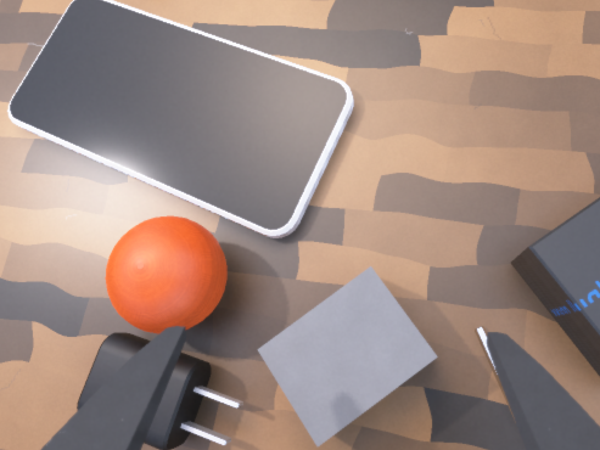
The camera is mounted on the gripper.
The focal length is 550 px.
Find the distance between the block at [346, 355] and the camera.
18.1 cm
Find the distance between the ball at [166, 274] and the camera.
18.5 cm
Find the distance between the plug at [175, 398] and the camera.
19.5 cm
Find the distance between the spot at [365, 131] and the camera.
22.5 cm
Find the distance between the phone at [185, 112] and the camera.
23.5 cm
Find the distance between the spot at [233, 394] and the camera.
21.4 cm
